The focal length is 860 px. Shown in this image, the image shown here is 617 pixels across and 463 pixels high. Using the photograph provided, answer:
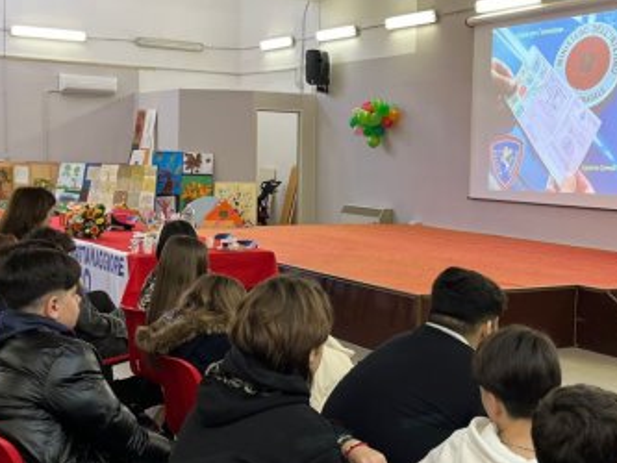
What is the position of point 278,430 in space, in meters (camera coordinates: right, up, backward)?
(-0.06, -0.39, -1.74)

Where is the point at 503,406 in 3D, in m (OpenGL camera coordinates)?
(0.42, -0.38, -1.86)

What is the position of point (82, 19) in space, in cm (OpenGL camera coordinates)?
(-352, 335, -1412)

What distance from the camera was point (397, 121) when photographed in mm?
11307

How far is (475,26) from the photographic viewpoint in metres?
9.89

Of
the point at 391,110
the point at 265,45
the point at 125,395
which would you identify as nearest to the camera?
the point at 125,395

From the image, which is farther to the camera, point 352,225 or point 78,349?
point 352,225

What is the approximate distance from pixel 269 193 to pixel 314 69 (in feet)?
7.41

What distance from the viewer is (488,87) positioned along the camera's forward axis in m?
9.69

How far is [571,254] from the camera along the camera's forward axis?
317 inches

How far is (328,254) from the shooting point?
812 centimetres

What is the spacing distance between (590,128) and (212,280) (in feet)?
20.4

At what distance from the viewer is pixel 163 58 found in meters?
14.8

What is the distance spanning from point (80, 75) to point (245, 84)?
2.70 m

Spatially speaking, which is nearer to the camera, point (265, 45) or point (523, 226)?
point (523, 226)

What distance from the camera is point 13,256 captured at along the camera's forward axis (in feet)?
7.91

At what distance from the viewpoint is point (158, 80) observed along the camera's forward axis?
14765mm

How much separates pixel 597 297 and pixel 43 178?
31.0ft

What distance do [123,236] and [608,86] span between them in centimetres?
468

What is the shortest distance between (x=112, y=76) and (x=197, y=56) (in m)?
1.51

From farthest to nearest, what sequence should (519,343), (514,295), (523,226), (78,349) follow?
(523,226) → (514,295) → (78,349) → (519,343)

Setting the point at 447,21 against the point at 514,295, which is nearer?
the point at 514,295

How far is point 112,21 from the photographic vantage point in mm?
14328
